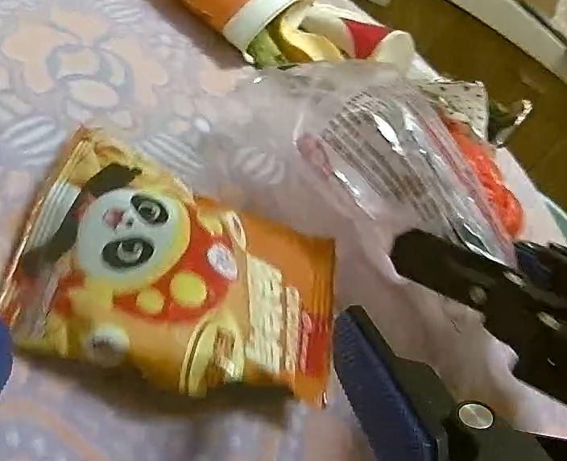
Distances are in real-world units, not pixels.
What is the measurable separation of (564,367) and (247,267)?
101 mm

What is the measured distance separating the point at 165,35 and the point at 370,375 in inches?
8.60

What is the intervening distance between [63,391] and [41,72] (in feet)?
0.442

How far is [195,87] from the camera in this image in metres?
0.236

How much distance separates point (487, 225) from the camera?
0.181 m

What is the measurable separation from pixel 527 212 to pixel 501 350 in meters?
0.183

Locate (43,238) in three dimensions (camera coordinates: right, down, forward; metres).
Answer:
(-0.070, 0.003, 0.133)

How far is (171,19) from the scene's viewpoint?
0.264m

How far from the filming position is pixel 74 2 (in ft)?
0.740

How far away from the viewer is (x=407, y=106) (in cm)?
17.9

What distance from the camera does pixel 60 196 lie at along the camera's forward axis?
14.3 centimetres

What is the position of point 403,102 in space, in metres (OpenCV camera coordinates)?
(0.046, -0.047, 0.180)

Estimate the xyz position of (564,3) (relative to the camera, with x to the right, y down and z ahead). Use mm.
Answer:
(621, -443, 845)

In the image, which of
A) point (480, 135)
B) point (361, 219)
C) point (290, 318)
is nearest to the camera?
point (290, 318)

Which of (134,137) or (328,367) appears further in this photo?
(134,137)

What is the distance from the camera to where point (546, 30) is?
2.234 ft

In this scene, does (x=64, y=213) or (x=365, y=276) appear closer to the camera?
(x=64, y=213)

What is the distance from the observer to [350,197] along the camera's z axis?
7.11 inches

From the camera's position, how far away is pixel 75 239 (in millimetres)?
132

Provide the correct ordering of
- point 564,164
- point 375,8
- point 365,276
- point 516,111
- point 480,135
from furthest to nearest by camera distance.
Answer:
point 564,164 > point 375,8 > point 516,111 > point 480,135 > point 365,276

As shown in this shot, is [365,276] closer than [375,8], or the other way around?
[365,276]

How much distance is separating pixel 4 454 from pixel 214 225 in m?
0.092

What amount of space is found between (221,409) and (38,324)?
61 mm
